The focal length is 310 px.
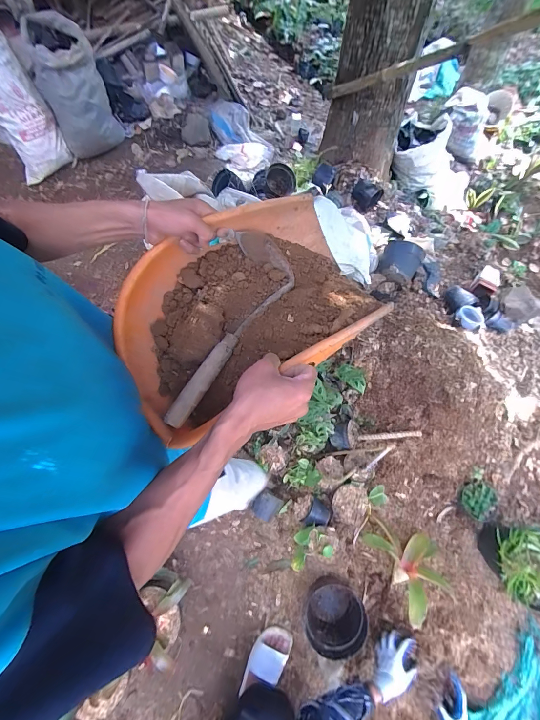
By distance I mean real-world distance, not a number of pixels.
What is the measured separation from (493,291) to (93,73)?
283.4 centimetres

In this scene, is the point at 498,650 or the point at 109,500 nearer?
the point at 109,500

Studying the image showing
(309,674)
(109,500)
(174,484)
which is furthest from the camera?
(309,674)

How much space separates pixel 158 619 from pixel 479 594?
1.153 meters

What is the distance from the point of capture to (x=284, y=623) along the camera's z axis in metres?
1.190

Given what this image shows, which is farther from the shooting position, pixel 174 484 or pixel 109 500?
pixel 174 484

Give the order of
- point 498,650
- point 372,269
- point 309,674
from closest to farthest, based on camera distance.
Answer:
point 498,650
point 309,674
point 372,269

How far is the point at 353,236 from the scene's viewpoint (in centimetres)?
159.4

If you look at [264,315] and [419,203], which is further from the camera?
[419,203]

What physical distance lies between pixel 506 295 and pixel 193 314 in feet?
6.224

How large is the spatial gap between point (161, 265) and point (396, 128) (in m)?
2.034

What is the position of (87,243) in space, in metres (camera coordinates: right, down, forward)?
(-0.271, -0.173, 0.460)

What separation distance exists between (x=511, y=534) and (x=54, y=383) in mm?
1501

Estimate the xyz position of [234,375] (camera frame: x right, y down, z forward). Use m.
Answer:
(-0.055, 0.024, 0.486)

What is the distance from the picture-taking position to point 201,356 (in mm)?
502

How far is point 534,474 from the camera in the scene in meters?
1.412

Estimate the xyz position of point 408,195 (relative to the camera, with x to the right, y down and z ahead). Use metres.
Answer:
(0.974, -1.160, 2.183)

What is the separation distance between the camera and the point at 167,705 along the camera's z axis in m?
1.116

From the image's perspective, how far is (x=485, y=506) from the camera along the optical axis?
1.232 meters

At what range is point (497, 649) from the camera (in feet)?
3.348

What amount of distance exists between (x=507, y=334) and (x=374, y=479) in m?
1.183

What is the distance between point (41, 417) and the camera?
0.733 feet

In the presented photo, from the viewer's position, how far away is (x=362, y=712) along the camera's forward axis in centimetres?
90.3
